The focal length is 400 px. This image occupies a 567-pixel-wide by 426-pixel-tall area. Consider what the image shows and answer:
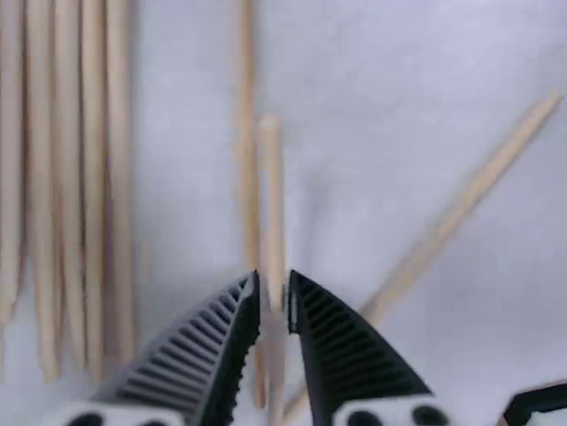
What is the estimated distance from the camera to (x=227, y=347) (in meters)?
0.099

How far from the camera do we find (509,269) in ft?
0.512

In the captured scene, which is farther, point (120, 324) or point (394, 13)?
point (120, 324)

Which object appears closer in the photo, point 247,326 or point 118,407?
point 118,407

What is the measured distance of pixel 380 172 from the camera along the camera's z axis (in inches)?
5.58

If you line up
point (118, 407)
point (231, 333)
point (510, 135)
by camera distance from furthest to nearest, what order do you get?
point (510, 135) → point (231, 333) → point (118, 407)

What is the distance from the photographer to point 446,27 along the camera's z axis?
0.123 metres

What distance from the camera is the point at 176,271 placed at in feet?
0.515

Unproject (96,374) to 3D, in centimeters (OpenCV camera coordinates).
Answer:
(-7.4, 6.9, 16.8)

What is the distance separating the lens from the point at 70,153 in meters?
0.132

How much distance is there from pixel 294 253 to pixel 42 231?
8.9cm

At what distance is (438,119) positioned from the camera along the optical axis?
0.134 meters

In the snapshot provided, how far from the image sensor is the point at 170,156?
5.42 inches

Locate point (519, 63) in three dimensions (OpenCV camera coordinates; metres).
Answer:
(0.077, -0.045, 0.127)

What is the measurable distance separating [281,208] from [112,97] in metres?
0.067

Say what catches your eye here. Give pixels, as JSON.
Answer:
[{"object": "single stick", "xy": [270, 177]}]

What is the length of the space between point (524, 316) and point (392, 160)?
0.090m

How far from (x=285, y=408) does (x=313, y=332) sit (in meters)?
0.090
